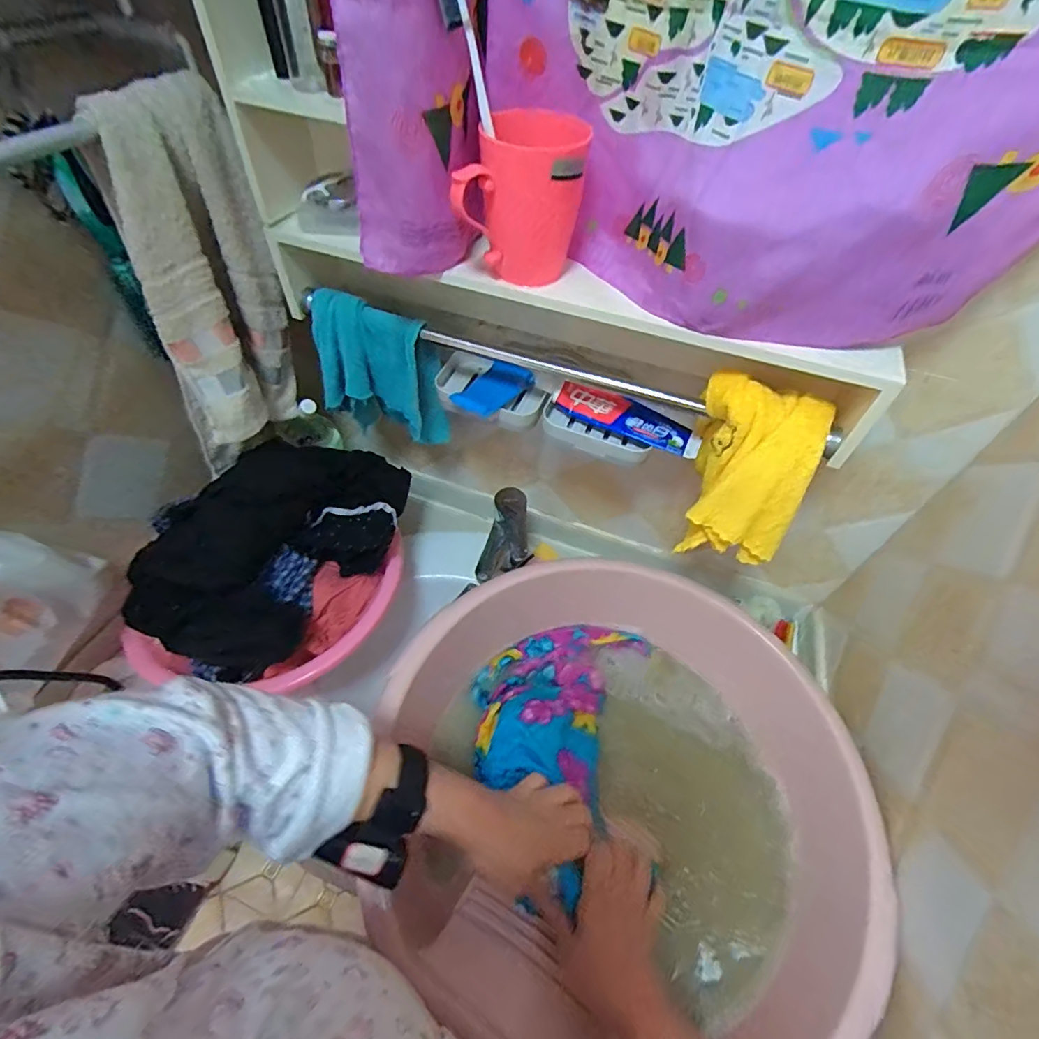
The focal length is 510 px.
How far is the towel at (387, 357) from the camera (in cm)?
60.9
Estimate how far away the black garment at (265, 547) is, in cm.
62.9
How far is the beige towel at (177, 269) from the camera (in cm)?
52.8
